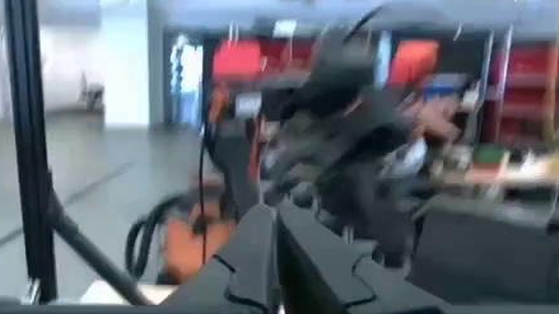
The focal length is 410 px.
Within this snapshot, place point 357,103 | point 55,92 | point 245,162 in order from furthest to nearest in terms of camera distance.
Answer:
point 55,92 → point 245,162 → point 357,103

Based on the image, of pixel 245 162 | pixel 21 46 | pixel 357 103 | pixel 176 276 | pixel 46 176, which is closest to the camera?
pixel 357 103

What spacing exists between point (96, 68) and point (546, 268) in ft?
14.61

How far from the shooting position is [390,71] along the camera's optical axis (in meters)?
2.23

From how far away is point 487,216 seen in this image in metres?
1.85

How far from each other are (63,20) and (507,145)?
4429mm

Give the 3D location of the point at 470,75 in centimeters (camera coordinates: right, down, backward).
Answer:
(170.1, -73.6, -390.6)

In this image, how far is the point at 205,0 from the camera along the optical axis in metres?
4.47

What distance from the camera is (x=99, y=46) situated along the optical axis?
14.694 ft

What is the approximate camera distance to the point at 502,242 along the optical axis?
1.81 m

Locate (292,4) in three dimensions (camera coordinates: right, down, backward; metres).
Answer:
(0.126, -1.668, -4.506)

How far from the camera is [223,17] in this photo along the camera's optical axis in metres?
4.50

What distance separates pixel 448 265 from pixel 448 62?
2.47 metres

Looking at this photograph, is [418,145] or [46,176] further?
[418,145]

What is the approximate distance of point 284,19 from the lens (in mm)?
4519

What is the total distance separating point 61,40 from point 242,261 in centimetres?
516.3

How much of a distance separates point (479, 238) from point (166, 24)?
12.576ft

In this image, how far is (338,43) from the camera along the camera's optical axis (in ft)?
1.40

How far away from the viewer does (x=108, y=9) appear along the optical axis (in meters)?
4.41

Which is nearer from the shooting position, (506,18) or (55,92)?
(506,18)

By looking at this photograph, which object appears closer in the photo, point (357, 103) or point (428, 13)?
point (357, 103)

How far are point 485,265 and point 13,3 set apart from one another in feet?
6.24

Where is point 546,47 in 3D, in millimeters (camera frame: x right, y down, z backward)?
(2297, -952, -3821)
